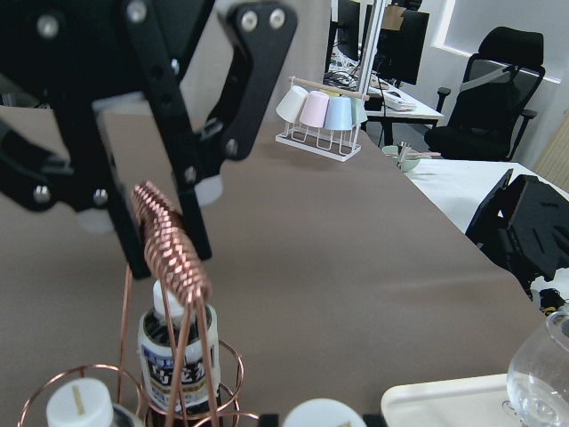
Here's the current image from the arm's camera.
Q: How much distance separates the camera from the spot at (420,173)? A rough figure will do. Tell me briefly.
A: 1.40 meters.
Q: What is the distance between the camera and the spot at (204,133)? A rough figure will do. Tell me briefly.
A: It's about 0.17 meters away.
Q: Is the spot at (399,213) more than 0.4 meters from where the picture was taken?
A: Yes.
